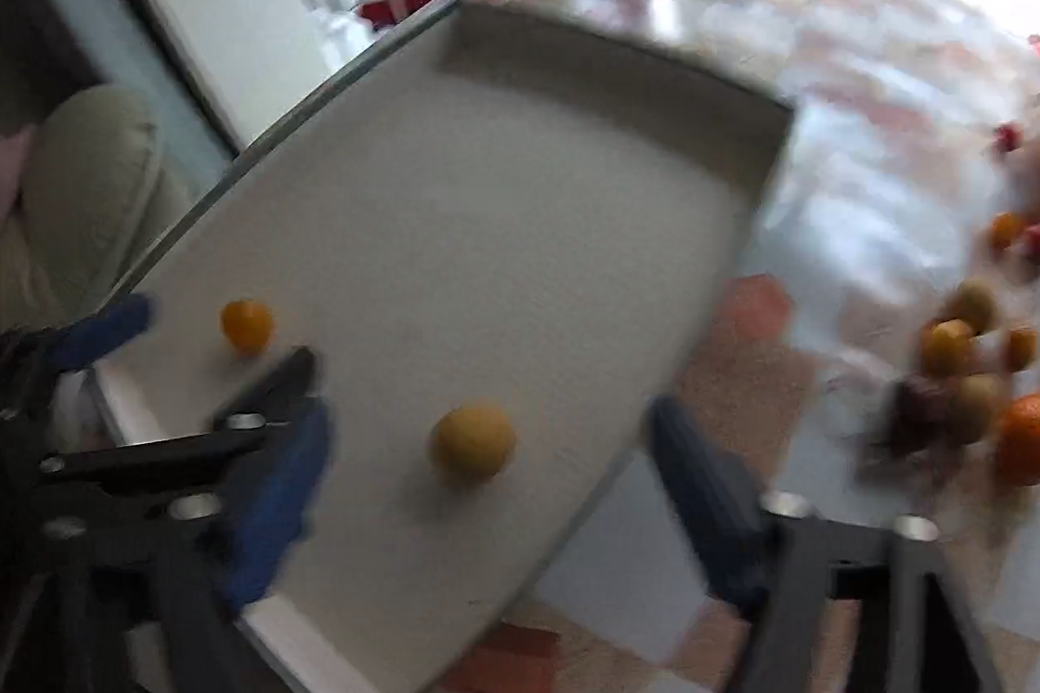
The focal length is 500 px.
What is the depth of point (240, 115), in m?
0.869
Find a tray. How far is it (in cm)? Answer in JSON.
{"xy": [502, 207], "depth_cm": 21.8}
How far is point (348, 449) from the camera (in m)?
0.168
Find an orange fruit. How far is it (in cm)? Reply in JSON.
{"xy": [246, 325], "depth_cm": 18.4}
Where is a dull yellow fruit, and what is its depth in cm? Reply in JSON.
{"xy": [473, 441], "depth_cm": 14.0}
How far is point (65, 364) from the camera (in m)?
0.140
